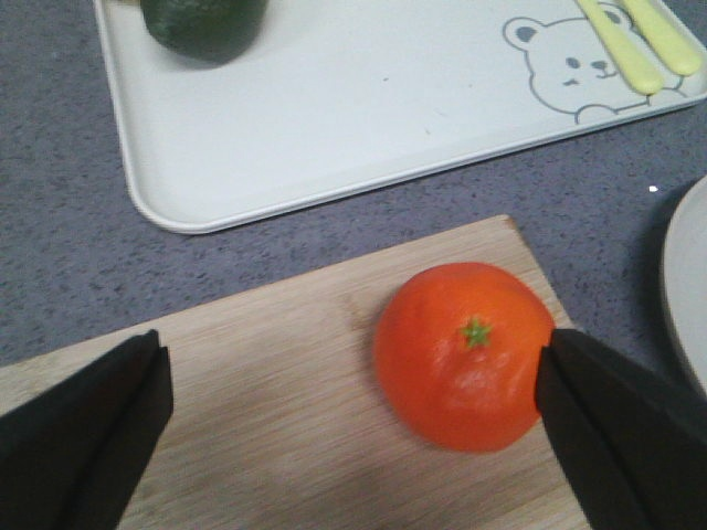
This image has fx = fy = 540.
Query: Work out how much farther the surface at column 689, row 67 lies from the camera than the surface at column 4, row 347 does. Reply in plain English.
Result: It's 0.124 metres farther away.
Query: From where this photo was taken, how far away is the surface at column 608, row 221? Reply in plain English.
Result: I'd say 0.309 metres.
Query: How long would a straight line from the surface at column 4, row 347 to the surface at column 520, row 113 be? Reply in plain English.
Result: My estimate is 0.303 metres.
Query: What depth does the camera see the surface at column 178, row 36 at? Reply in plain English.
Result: Looks like 0.301 metres.
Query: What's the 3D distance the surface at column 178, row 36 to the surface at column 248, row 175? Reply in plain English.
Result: I'd say 0.086 metres.
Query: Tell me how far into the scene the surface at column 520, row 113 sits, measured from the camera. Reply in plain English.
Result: About 0.338 metres.
